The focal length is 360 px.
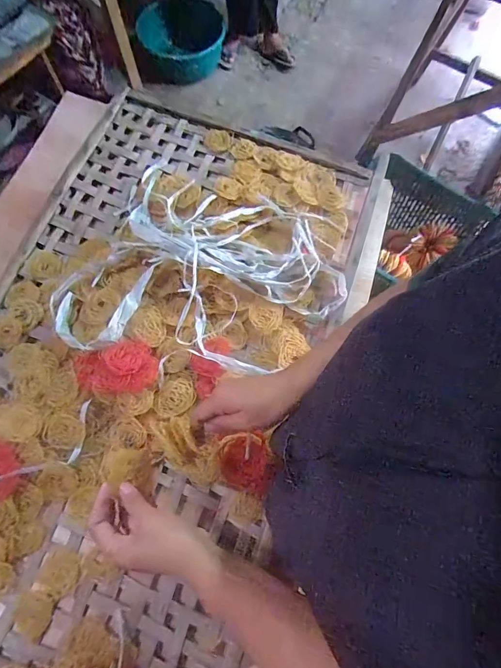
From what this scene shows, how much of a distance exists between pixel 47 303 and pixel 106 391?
0.696 ft

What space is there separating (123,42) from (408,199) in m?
1.220

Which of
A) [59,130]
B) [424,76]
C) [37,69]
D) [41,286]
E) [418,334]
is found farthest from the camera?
[424,76]

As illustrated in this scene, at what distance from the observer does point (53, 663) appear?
1.588 ft

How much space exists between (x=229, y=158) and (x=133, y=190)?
209 mm

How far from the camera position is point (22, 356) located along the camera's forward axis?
613 mm

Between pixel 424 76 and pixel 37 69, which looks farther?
pixel 424 76

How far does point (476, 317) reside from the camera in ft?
0.978

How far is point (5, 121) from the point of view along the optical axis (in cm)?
141.3

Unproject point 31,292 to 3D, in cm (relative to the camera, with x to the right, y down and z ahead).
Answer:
(-38.8, -7.2, 65.7)

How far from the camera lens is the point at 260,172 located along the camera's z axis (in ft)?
2.471

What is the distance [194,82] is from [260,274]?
1.405 metres

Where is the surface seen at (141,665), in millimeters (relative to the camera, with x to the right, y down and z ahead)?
(-150, 456, 481)

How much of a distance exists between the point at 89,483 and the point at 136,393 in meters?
0.155

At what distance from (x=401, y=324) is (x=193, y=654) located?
1.776ft

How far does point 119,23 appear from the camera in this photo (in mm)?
1371

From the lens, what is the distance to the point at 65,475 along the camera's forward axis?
21.92 inches

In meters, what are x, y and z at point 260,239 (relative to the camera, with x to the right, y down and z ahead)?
(0.019, -0.177, 0.692)

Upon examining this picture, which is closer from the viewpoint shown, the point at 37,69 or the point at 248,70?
the point at 37,69

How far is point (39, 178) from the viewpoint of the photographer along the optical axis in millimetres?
721

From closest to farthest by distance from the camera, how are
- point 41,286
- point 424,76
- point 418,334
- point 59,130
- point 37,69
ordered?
point 418,334
point 41,286
point 59,130
point 37,69
point 424,76

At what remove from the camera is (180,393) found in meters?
0.583

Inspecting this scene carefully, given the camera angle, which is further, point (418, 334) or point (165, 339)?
point (165, 339)
